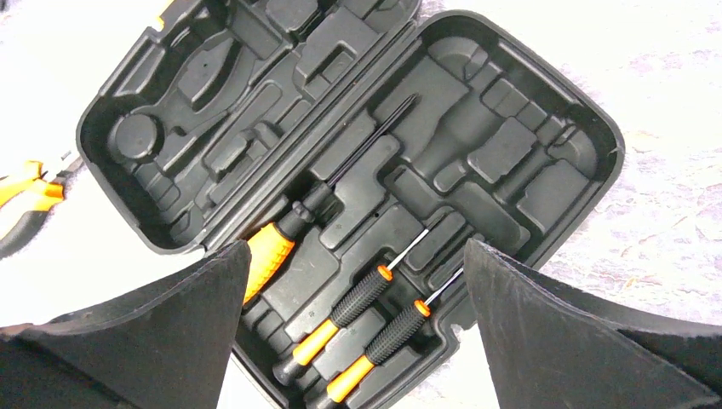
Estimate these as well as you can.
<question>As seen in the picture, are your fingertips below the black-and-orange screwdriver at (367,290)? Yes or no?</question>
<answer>no</answer>
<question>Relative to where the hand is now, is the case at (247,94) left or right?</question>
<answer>left</answer>
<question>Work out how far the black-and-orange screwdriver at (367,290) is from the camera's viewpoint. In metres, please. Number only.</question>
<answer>0.218</answer>
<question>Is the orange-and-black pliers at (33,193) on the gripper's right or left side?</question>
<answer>left</answer>
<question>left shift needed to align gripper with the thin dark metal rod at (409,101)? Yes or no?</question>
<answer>no</answer>
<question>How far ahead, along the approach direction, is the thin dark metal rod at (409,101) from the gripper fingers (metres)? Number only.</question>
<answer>0.117</answer>
